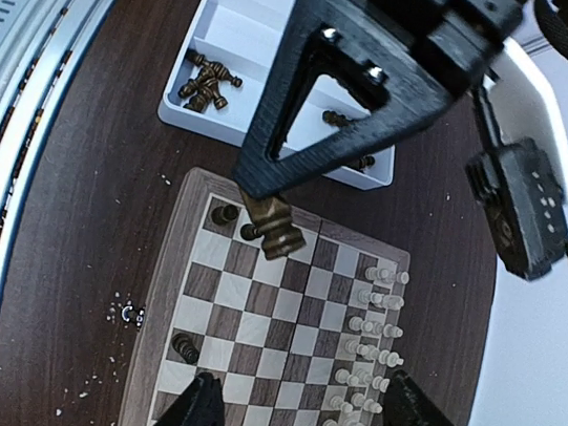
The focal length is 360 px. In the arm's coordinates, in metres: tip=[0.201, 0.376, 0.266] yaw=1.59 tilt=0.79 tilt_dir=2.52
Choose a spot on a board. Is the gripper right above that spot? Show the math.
Board: pixel (265, 321)
Where the gripper would land: (167, 309)
Offset right in the image: about 0.093 m
Offset up in the image: about -0.015 m
Image right, in the arm's axes = (cos(yaw), sin(yaw)) = (cos(1.59), sin(1.59)) = (-0.019, 1.000)
Image up, in the arm's axes = (-sin(yaw), cos(yaw)) = (-1.000, -0.019)
Move = offset right * image right + offset up * image up = 0.093 * (-0.019, 1.000) + (-0.015) * (-1.000, -0.019) = (0.013, 0.093) m
Goal = tip + move = (0.201, 0.376) + (0.013, 0.093) = (0.214, 0.469) m
Length of the move = sqrt(0.013^2 + 0.093^2) = 0.094 m
Lined up (within 0.02 m)? 0.094 >= 0.02, so no
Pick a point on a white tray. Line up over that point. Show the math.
White tray: pixel (246, 4)
Where the gripper would land: (167, 309)
Offset right in the image: about 0.061 m
Offset up in the image: about 0.329 m
Image right, in the arm's axes = (cos(yaw), sin(yaw)) = (cos(1.59), sin(1.59)) = (-0.019, 1.000)
Image up, in the arm's axes = (-sin(yaw), cos(yaw)) = (-1.000, -0.019)
Move = offset right * image right + offset up * image up = 0.061 * (-0.019, 1.000) + 0.329 * (-1.000, -0.019) = (-0.330, 0.055) m
Goal = tip + move = (0.201, 0.376) + (-0.330, 0.055) = (-0.129, 0.431) m
Length of the move = sqrt((-0.330)^2 + 0.055^2) = 0.335 m
Lined up already (within 0.02 m)? 0.335 >= 0.02, so no
